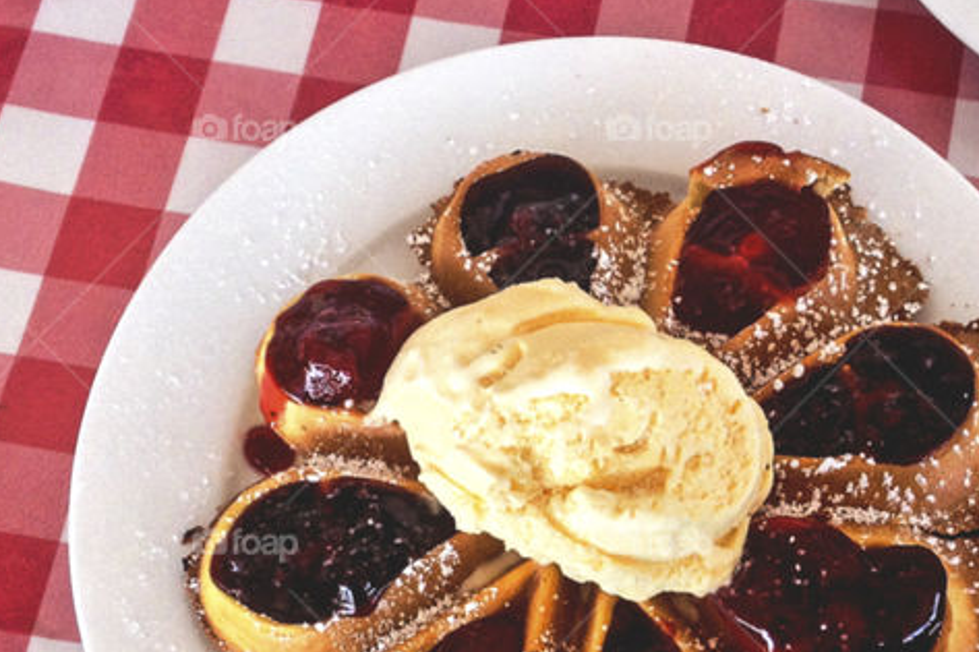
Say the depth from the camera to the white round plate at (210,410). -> The z-distance from the camera to the white round plate at (210,410) is 69.0 centimeters.
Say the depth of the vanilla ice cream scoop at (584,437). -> The z-distance from the camera to the vanilla ice cream scoop at (584,437) is 63.7 centimeters.
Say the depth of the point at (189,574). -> The z-distance from the camera to the point at (189,574) is 67.3 centimeters.
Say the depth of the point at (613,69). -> The z-distance from the camera to the point at (613,69) is 71.1 centimeters.
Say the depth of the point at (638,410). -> The z-distance from the camera to the point at (638,410) is 63.5 centimeters.
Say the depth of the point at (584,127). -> The z-distance from the camera to the point at (584,127) is 71.2 centimeters.
